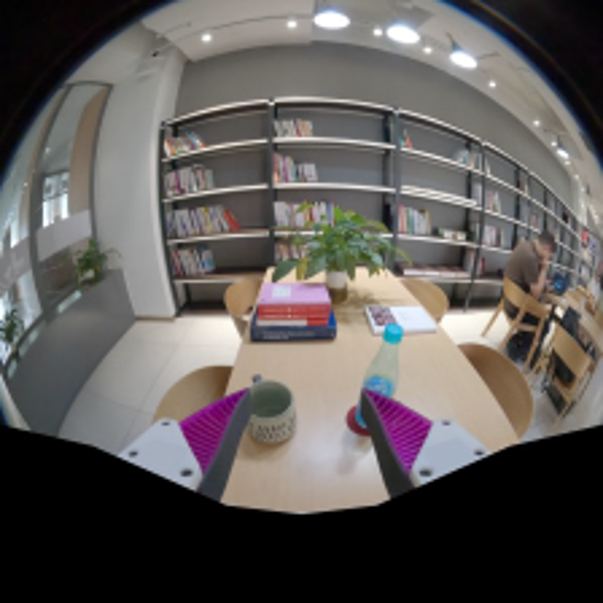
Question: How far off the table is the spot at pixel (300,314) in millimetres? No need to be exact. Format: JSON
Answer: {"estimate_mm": 84}

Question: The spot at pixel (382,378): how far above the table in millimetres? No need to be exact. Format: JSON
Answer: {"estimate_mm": 146}

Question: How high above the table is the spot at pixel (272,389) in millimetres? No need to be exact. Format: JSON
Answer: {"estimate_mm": 72}

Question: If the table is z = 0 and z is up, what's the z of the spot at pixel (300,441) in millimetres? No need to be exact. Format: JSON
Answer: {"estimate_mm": 0}

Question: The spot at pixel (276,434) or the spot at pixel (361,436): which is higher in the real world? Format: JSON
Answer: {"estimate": "spot at pixel (276,434)"}

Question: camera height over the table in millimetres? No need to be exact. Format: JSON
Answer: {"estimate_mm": 415}

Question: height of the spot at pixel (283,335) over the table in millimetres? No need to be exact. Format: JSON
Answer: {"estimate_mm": 23}

